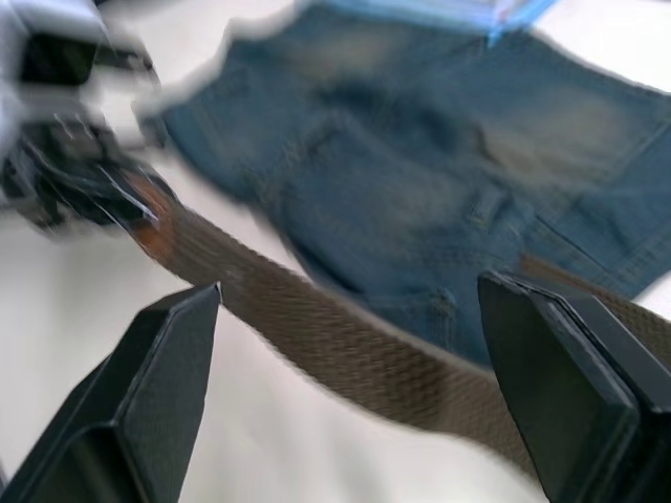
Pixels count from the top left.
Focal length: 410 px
[request] Is the spot at (535,117) farther from the camera than the spot at (397,290)? (Y/N)
[reply] Y
[request] Is the spot at (370,94) located more distant from the camera compared to the spot at (65,197)? (Y/N)
[reply] Y
[request] If I'm looking through this camera, how far away is the spot at (311,21) (cm)? Leave out the unit.
[reply] 49.9
